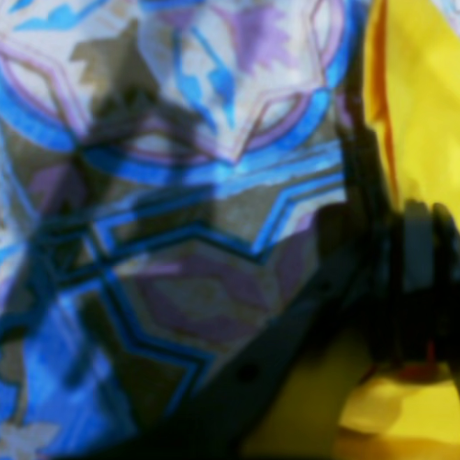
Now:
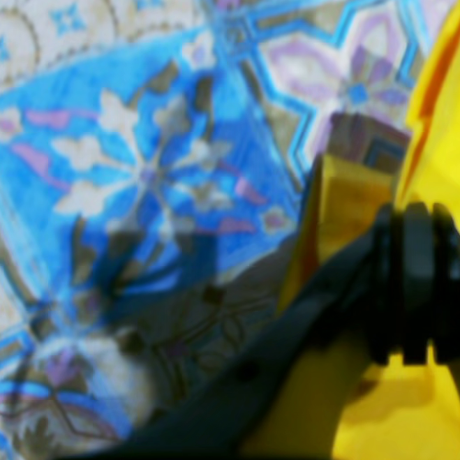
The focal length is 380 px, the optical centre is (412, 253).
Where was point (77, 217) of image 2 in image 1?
out of view
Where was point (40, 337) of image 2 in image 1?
out of view
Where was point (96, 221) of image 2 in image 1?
out of view
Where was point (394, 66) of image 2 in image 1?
hidden
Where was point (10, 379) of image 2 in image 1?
out of view
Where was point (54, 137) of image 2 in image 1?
out of view
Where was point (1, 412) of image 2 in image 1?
out of view
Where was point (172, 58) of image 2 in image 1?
out of view
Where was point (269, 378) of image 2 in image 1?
on the gripper
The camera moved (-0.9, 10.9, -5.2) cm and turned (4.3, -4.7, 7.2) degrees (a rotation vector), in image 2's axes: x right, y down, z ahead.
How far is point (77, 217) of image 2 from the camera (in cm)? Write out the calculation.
Same point in image 1: out of view, so can't triangulate
Depth by eye: about 13.6 cm
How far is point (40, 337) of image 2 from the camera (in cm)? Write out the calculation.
Same point in image 1: out of view, so can't triangulate
Depth by eye: about 13.3 cm
